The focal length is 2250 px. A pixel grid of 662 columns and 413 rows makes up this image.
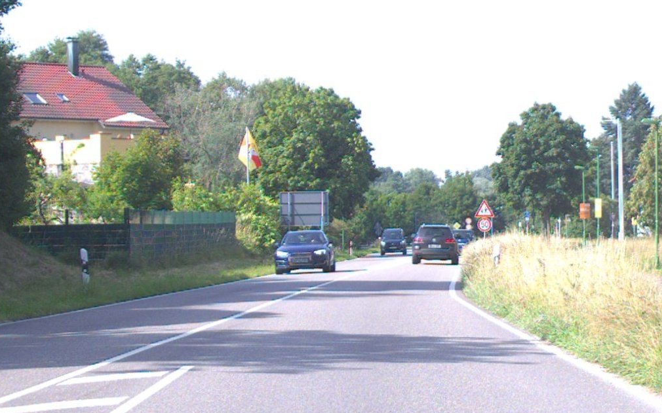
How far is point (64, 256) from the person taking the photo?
5870 cm

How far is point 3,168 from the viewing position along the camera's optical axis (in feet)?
176

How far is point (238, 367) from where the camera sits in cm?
2243

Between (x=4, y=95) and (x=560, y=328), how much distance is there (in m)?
23.5

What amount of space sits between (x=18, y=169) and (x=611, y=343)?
100ft

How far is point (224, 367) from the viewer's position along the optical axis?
22.5m

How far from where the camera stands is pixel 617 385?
20.8 meters

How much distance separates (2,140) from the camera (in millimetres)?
52239

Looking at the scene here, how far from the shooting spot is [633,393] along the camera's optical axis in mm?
20209

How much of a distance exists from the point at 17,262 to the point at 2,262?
1.30m

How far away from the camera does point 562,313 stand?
31199mm

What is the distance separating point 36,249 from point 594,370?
3470 cm

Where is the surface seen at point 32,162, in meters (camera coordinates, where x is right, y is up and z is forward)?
(-7.15, 1.04, 54.15)

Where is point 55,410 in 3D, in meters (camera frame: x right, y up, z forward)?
(-2.15, -1.59, 17.62)

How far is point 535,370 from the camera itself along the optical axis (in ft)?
75.8

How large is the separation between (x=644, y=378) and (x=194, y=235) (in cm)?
5040

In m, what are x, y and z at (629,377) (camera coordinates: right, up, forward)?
(2.90, -1.66, 21.68)
